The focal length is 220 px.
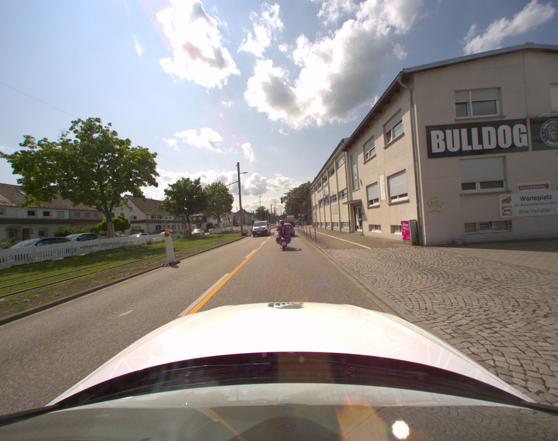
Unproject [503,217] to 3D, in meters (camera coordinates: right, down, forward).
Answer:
(9.60, -0.15, 9.14)

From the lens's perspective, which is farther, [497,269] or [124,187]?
[124,187]

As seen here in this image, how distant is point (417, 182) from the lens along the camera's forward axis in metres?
9.45

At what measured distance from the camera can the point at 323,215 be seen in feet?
110

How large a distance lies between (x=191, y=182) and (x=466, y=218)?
33719 millimetres

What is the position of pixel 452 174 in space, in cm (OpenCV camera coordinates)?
(745, -193, 921)

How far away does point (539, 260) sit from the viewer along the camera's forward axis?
5.63 metres

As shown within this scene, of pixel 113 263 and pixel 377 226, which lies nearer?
pixel 113 263

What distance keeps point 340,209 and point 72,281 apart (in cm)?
2096

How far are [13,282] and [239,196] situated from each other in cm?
2285

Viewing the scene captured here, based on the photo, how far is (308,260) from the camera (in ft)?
27.5

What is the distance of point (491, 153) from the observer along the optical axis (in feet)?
29.9

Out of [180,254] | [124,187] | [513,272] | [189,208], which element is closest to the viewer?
[513,272]

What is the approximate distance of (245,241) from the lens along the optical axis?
836 inches

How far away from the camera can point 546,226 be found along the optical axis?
908cm

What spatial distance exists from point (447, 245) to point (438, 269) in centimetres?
431

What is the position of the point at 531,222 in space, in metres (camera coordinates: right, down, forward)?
(10.79, 0.07, 9.12)

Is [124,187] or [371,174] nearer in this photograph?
[371,174]

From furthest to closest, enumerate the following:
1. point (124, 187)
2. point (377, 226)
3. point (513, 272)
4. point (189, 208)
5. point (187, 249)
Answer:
point (189, 208)
point (124, 187)
point (187, 249)
point (377, 226)
point (513, 272)

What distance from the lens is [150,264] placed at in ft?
32.2

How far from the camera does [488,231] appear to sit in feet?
30.3

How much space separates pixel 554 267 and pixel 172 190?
36413 mm

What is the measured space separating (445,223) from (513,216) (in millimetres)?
2959
